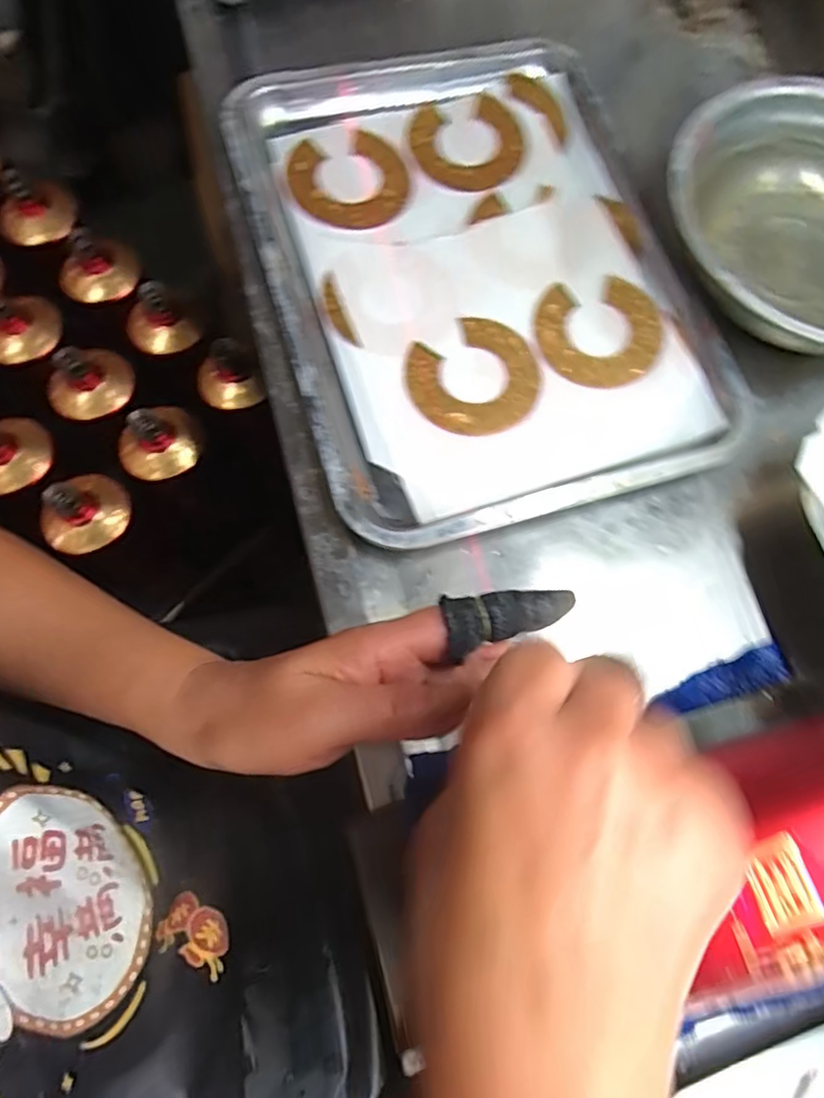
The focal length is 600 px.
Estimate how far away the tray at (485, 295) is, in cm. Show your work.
Edges: (422, 57), (561, 514)
Physical size ≈ 30.4 cm
Size in the image = √((561 - 422)² + (514 - 57)²) = 478 px
Depth = focal length · physical size / size in the image = 600 · 30.4 / 478 = 38.2 cm
